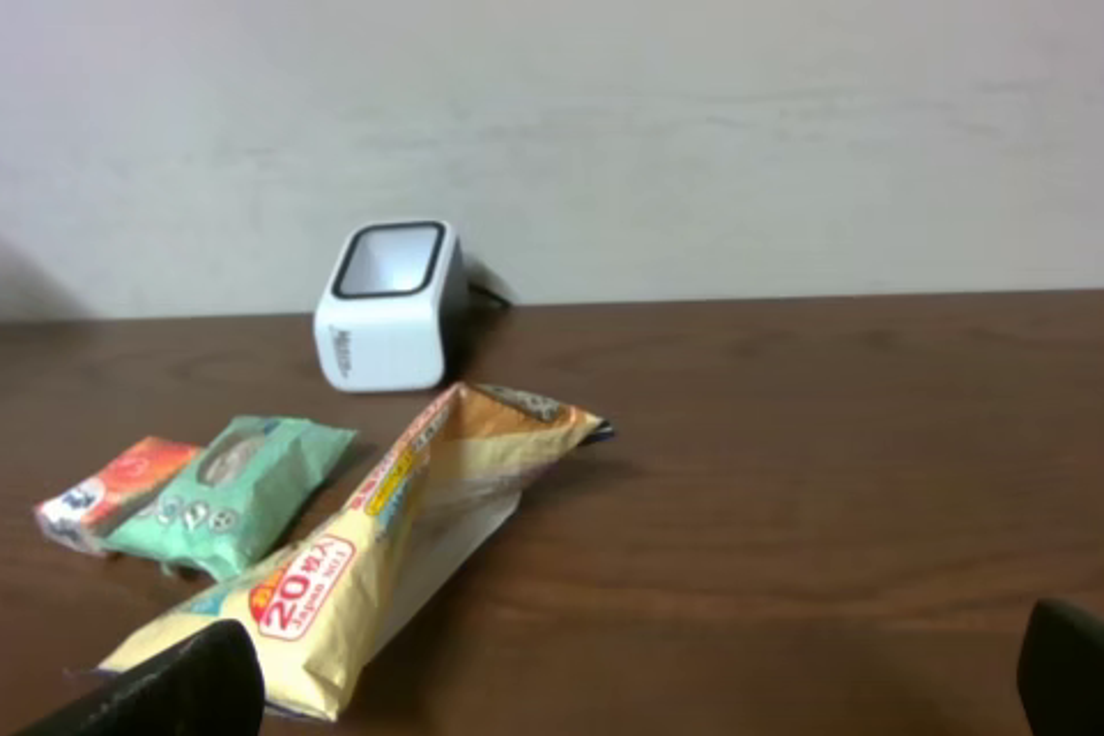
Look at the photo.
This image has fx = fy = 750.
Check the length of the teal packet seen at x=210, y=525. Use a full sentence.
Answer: From one end to the other, the teal packet seen at x=210, y=525 is roughly 10 cm.
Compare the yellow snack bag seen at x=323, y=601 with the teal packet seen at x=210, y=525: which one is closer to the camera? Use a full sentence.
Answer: Of the yellow snack bag seen at x=323, y=601 and the teal packet seen at x=210, y=525, nearest the camera position is the yellow snack bag.
